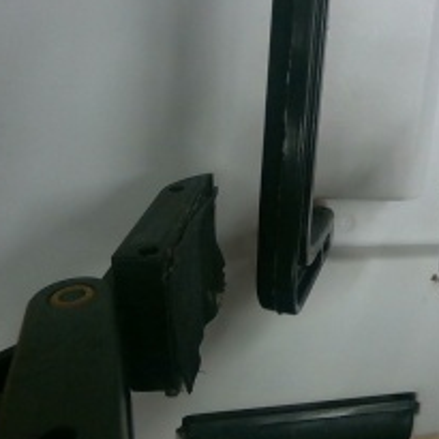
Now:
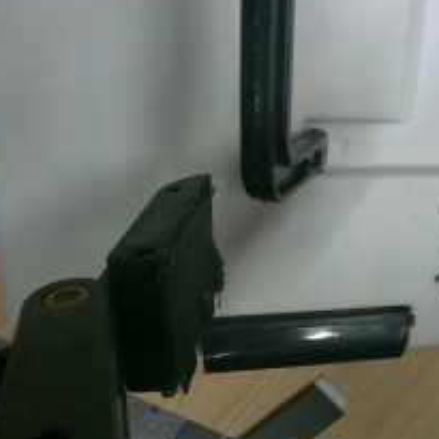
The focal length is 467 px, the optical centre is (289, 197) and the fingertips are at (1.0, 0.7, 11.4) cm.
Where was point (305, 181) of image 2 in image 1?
[316, 273]
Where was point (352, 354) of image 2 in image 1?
out of view
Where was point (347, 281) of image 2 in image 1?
[347, 369]
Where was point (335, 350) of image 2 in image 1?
out of view
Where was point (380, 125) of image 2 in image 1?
[390, 202]
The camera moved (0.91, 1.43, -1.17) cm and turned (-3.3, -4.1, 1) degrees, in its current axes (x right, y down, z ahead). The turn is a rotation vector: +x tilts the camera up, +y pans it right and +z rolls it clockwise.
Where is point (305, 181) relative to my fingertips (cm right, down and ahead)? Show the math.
Match in image 1: (316, 273)
Lens distortion: small
Without the rotation = (316, 273) rotated by (3.3, 4.1, -1) degrees = (350, 245)
Disparity in y = 245 - 181 = 64 px
Pixels from centre = 245 - 197 = 48 px
Depth = (focal length * move down - pixels from centre * move ahead) / disparity = (467 * 1.43 - 48 * (-1.17)) / 64 = (667.81 - (-56.16)) / 64 = 723.97 / 64 = 11.3 cm
Right of the camera = (x - centre x) * depth / focal length = (305 - 289) * 11.3 / 467 = 0.4 cm
Down from the camera = (y - centre y) * depth / focal length = (181 - 197) * 11.3 / 467 = -0.4 cm
Offset = (right, down, depth) - fingertips = (0.4, -0.4, 11.3) - (1.0, 0.7, 11.4) = (-0.6, -1.1, -0.1) cm
Would closing now pinch that exact spot? maybe
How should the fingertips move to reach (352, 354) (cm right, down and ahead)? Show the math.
Match in image 1: out of view, so can't triangulate
Estimated depth ~ 14.8 cm
Right of the camera = (x - centre x) * depth / focal length = (352 - 289) * 14.8 / 467 = 2.0 cm
Down from the camera = (y - centre y) * depth / focal length = (354 - 197) * 14.8 / 467 = 5.0 cm
Offset = (right, down, depth) - fingertips = (2.0, 5.0, 14.8) - (1.0, 0.7, 11.4) = (1.0, 4.3, 3.4) cm
Would closing now pinch that exact spot? no
